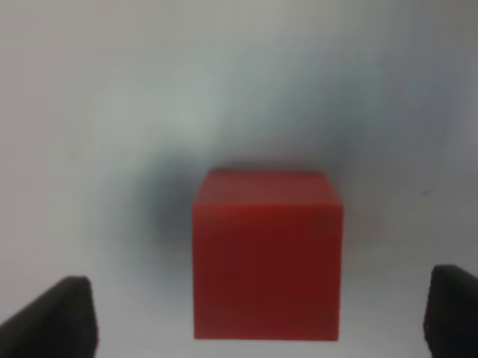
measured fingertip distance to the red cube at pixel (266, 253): 1.1 centimeters
